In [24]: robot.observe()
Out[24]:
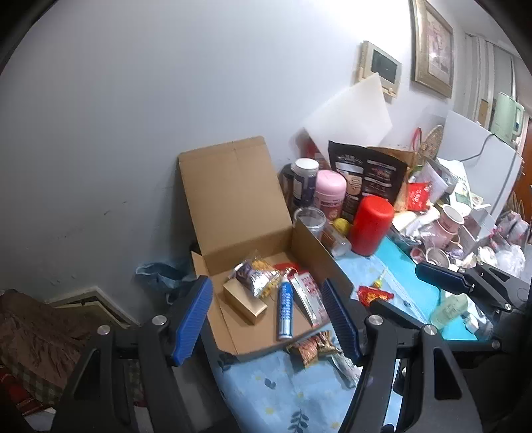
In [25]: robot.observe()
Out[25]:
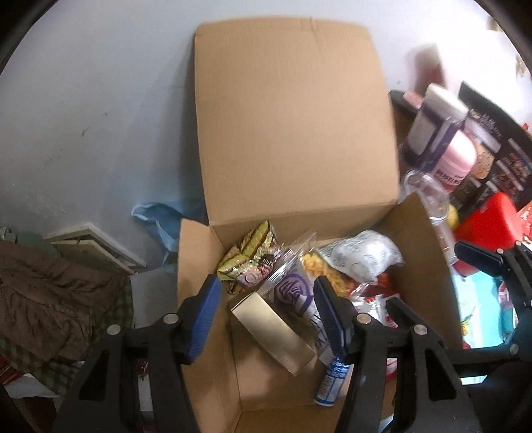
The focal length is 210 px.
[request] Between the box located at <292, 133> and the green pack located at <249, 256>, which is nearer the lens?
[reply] The box.
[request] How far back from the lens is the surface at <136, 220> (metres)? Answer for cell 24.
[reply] Approximately 0.498 m.
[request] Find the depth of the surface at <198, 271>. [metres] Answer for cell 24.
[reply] Approximately 0.380 m.
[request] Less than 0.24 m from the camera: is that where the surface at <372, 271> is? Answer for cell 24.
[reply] No.
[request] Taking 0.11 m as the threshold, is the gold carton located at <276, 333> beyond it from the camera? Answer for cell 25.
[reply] Yes.
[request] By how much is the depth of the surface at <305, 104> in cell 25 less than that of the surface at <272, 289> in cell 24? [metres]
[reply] 0.261 m.
